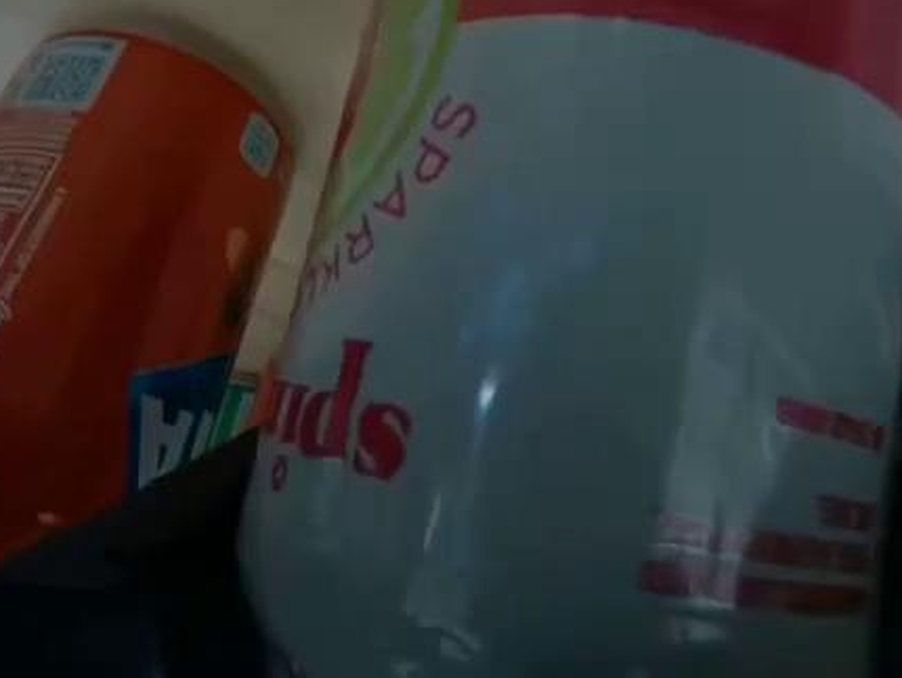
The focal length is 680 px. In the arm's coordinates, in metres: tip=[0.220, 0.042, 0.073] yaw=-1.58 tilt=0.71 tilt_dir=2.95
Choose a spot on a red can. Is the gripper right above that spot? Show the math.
Red can: pixel (15, 391)
Spot straight below the gripper: (586, 72)
Error right in the picture ≈ -0.085 m
Error up in the picture ≈ 0.002 m
Picture right, in the arm's axes = (cos(yaw), sin(yaw)) = (cos(-1.58), sin(-1.58)) = (-0.009, -1.000)
Picture up, in the arm's axes = (-sin(yaw), cos(yaw)) = (1.000, -0.009)
Move = error right · picture right + error up · picture up = -0.085 · (-0.009, -1.000) + 0.002 · (1.000, -0.009) = (0.003, 0.085) m
New position = tip + move = (0.220, 0.042) + (0.003, 0.085) = (0.223, 0.127) m
Length of the move = √(0.003² + 0.085²) = 0.085 m
Lined up (within 0.02 m)? 0.085 ≥ 0.02, so no
